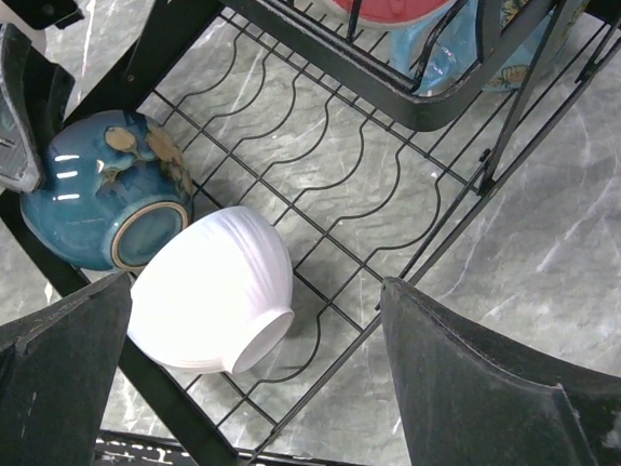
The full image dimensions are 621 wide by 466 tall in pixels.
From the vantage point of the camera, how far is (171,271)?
260mm

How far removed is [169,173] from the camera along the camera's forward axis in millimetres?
308

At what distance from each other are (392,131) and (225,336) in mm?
198

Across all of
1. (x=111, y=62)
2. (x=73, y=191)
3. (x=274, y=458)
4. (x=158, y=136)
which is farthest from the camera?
(x=111, y=62)

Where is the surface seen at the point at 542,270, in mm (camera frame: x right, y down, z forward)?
(159, 26, 336)

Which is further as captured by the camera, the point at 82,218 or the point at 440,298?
the point at 440,298

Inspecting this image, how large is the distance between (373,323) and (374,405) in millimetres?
61

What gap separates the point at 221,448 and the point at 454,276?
0.668 feet

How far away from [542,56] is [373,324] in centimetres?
21.5

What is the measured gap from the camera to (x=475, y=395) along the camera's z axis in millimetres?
82

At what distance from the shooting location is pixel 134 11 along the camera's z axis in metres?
0.46

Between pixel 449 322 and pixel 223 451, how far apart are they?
0.875ft

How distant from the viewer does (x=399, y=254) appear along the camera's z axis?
35.7 centimetres

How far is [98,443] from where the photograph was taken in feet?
1.23

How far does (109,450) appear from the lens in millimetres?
373

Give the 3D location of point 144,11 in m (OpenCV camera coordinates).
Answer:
(-0.169, -0.226, 0.460)

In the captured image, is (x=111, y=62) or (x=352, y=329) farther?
(x=111, y=62)

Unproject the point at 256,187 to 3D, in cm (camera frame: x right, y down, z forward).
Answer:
(-4.4, -3.7, 37.6)

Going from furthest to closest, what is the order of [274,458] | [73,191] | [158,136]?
[274,458], [158,136], [73,191]

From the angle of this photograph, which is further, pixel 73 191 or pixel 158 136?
pixel 158 136

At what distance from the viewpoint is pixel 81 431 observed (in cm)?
10.9

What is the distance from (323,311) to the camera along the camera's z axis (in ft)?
1.18

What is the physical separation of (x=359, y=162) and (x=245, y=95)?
11.5 centimetres
